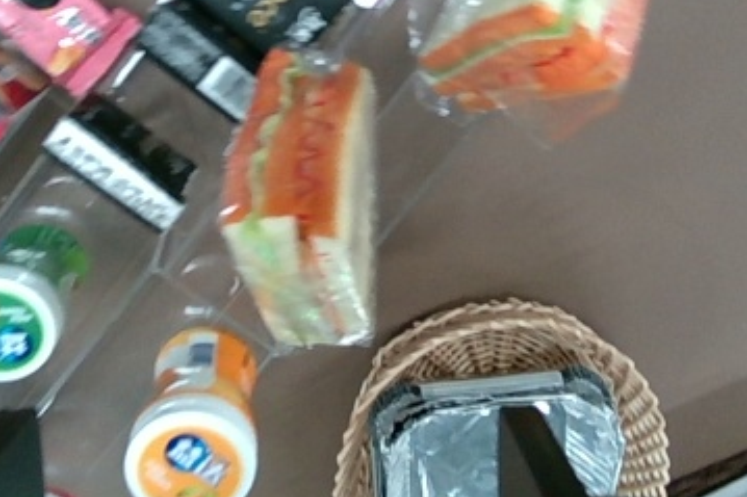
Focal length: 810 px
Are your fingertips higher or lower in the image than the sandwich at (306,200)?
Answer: The fingertips are lower in the image.
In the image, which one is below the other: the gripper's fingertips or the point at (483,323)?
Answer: The gripper's fingertips appear below the point at (483,323) in the image.
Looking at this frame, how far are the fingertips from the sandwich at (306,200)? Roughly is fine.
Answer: 6 in from the fingertips.
